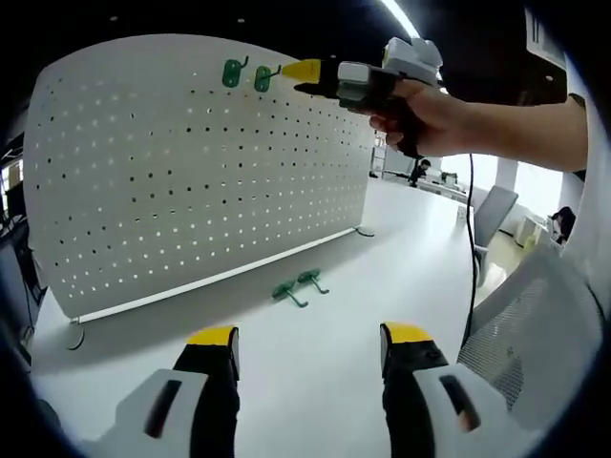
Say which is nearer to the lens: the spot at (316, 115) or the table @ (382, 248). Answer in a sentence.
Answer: The spot at (316, 115) is in front.
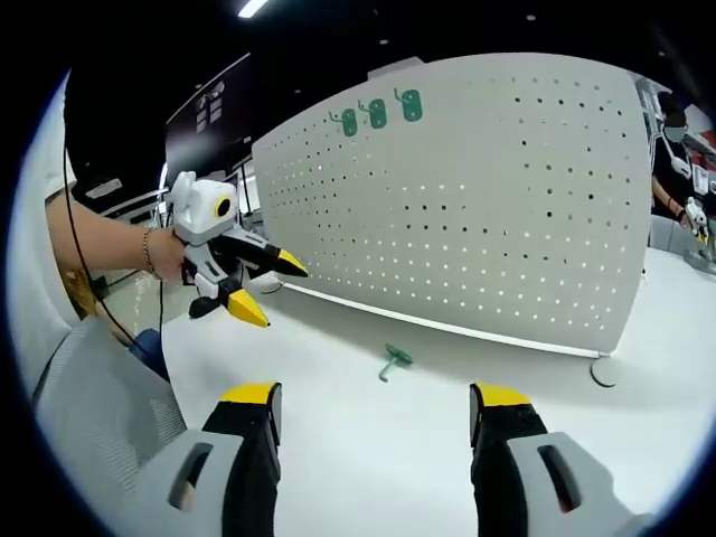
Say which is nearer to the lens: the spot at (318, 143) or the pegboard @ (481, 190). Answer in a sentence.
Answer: The pegboard @ (481, 190) is in front.
